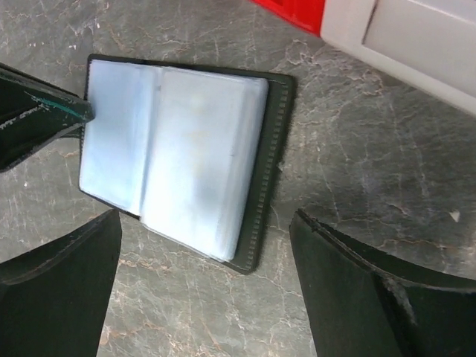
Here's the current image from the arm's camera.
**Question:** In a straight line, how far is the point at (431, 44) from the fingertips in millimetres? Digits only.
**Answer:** 103

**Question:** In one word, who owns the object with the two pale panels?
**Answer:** Unknown

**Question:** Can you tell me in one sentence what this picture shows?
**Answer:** A dark-edged object with two pale panels, resembling a double switch, lies on a speckled grey surface near black gripper fingers, with part of a red and white object at the top right.

